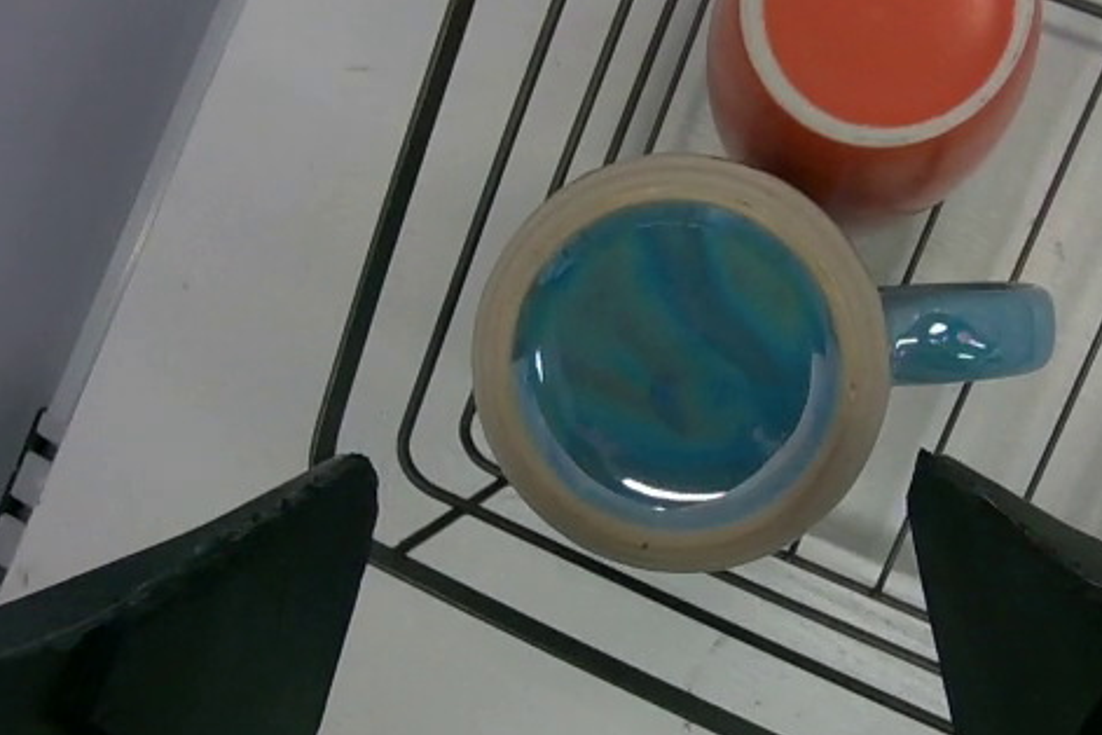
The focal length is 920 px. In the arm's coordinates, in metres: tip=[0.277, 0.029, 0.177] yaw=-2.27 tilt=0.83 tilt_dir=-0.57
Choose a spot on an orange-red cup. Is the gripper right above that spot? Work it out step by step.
Orange-red cup: at (873, 26)
Spot straight below the gripper: (661, 497)
Error right in the image ≈ 0.041 m
Error up in the image ≈ 0.092 m
Image right, in the arm's axes = (cos(yaw), sin(yaw)) = (cos(-2.27), sin(-2.27)) = (-0.644, -0.765)
Image up, in the arm's axes = (-sin(yaw), cos(yaw)) = (0.765, -0.644)
Move = error right * image right + error up * image up = 0.041 * (-0.644, -0.765) + 0.092 * (0.765, -0.644) = (0.044, -0.091) m
Goal = tip + move = (0.277, 0.029) + (0.044, -0.091) = (0.321, -0.062) m
Distance to move = sqrt(0.044^2 + (-0.091)^2) = 0.101 m
Lined up (within 0.02 m)? 0.101 >= 0.02, so no
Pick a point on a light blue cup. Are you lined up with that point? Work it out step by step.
Light blue cup: at (693, 349)
Spot straight below the gripper: (661, 497)
Error right in the image ≈ 0.006 m
Error up in the image ≈ 0.029 m
Image right, in the arm's axes = (cos(yaw), sin(yaw)) = (cos(-2.27), sin(-2.27)) = (-0.644, -0.765)
Image up, in the arm's axes = (-sin(yaw), cos(yaw)) = (0.765, -0.644)
Move = error right * image right + error up * image up = 0.006 * (-0.644, -0.765) + 0.029 * (0.765, -0.644) = (0.018, -0.023) m
Goal = tip + move = (0.277, 0.029) + (0.018, -0.023) = (0.295, 0.006) m
Distance to move = sqrt(0.018^2 + (-0.023)^2) = 0.029 m
Lined up (within 0.02 m)? 0.029 >= 0.02, so no
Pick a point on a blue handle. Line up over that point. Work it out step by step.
Blue handle: at (983, 331)
Spot straight below the gripper: (661, 497)
Error right in the image ≈ 0.065 m
Error up in the image ≈ 0.033 m
Image right, in the arm's axes = (cos(yaw), sin(yaw)) = (cos(-2.27), sin(-2.27)) = (-0.644, -0.765)
Image up, in the arm's axes = (-sin(yaw), cos(yaw)) = (0.765, -0.644)
Move = error right * image right + error up * image up = 0.065 * (-0.644, -0.765) + 0.033 * (0.765, -0.644) = (-0.017, -0.071) m
Goal = tip + move = (0.277, 0.029) + (-0.017, -0.071) = (0.260, -0.042) m
Distance to move = sqrt((-0.017)^2 + (-0.071)^2) = 0.073 m
Lined up before the move (within 0.02 m)? 0.073 >= 0.02, so no
